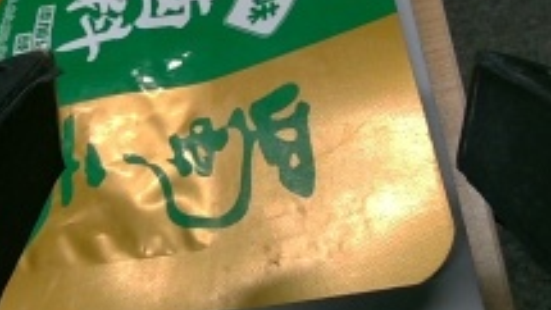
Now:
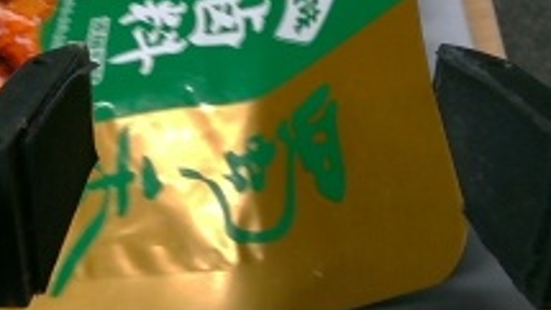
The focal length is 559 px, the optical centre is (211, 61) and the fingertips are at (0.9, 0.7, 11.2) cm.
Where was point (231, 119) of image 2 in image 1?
[176, 102]
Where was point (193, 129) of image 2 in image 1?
[137, 114]
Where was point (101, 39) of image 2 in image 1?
[46, 27]
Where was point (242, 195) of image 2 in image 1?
[186, 180]
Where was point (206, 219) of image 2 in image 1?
[150, 204]
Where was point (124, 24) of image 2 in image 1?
[70, 11]
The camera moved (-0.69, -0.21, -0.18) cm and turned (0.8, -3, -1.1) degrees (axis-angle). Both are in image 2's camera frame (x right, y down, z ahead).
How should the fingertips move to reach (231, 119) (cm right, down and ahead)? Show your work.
Match in image 1: (176, 102)
Lens distortion: small
Corrected for the turn = (176, 102) rotated by (-0.8, 3, 1.1) degrees = (204, 109)
Parallax in x = 204 - 231 = -27 px
Pixels from centre = 204 - 211 = -7 px
Depth = (focal length * move right - pixels from centre * move ahead) / parallax = (559 * (-0.69) - (-7) * (-0.18)) / (-27) = (-385.71 - 1.26) / (-27) = -386.97 / (-27) = 14.3 cm
Right of the camera = (x - centre x) * depth / focal length = (231 - 211) * 14.3 / 559 = 0.5 cm
Down from the camera = (y - centre y) * depth / focal length = (119 - 61) * 14.3 / 559 = 1.5 cm
From the fingertips = (right, down, depth) - fingertips = (0.5, 1.5, 14.3) - (0.9, 0.7, 11.2) = (-0.4, 0.8, 3.1) cm
Between the fingers? no
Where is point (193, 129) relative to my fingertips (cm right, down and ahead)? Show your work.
Match in image 1: (137, 114)
Lens distortion: small
Corrected for the turn = (137, 114) rotated by (-0.8, 3, 1.1) degrees = (165, 120)
Parallax in x = 165 - 193 = -28 px
Pixels from centre = 165 - 211 = -46 px
Depth = (focal length * move right - pixels from centre * move ahead) / parallax = (559 * (-0.69) - (-46) * (-0.18)) / (-28) = (-385.71 - 8.28) / (-28) = -393.99 / (-28) = 14.1 cm
Right of the camera = (x - centre x) * depth / focal length = (193 - 211) * 14.1 / 559 = -0.5 cm
Down from the camera = (y - centre y) * depth / focal length = (129 - 61) * 14.1 / 559 = 1.7 cm
From the fingertips = (right, down, depth) - fingertips = (-0.5, 1.7, 14.1) - (0.9, 0.7, 11.2) = (-1.4, 1.0, 2.9) cm
Between the fingers? no
